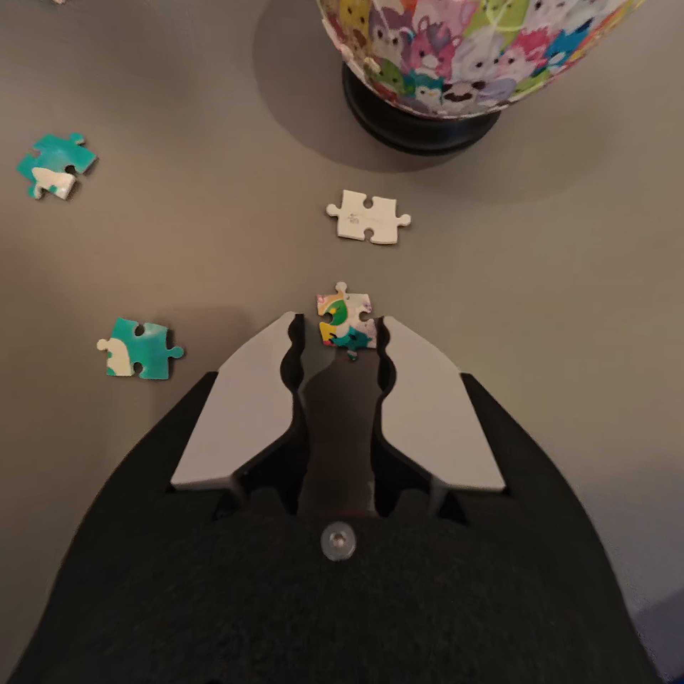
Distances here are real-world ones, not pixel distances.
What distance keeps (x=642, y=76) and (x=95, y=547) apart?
31.1 cm

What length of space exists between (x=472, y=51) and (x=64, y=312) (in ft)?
0.658

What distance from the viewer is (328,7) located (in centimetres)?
10.4

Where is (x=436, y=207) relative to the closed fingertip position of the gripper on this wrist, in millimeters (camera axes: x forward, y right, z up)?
(11, 51, 62)

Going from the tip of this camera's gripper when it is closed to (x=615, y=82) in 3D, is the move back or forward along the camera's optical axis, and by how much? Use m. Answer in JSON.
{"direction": "forward", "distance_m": 0.022}

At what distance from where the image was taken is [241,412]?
0.078m

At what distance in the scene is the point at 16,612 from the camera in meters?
0.127

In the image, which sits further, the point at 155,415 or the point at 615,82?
the point at 615,82

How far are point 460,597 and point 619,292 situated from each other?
18.1 cm

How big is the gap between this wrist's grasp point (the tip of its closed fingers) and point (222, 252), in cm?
7.1

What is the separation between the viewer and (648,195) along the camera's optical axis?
158mm

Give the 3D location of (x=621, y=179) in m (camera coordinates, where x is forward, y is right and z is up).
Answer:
(0.159, 0.155, 0.090)

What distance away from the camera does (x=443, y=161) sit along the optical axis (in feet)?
0.516

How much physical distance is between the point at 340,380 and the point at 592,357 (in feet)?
0.428

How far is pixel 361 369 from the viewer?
5.68 inches

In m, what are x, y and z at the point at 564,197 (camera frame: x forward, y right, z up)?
(0.157, 0.122, 0.079)

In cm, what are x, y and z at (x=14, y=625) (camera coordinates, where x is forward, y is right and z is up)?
(12.7, -14.4, -12.5)

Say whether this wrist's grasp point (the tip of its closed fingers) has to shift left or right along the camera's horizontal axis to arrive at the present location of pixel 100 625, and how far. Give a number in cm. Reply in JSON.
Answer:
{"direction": "left", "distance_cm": 3.3}

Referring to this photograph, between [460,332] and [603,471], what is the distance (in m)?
0.097

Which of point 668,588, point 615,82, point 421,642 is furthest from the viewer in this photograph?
point 615,82

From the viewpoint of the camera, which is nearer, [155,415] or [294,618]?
[294,618]

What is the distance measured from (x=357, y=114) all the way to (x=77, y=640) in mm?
204

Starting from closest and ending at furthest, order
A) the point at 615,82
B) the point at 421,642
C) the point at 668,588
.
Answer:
the point at 421,642 < the point at 668,588 < the point at 615,82

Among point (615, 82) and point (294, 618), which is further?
point (615, 82)

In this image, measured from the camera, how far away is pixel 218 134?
0.154 metres

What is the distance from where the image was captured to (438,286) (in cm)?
15.0

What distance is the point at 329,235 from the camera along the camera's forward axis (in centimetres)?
15.1
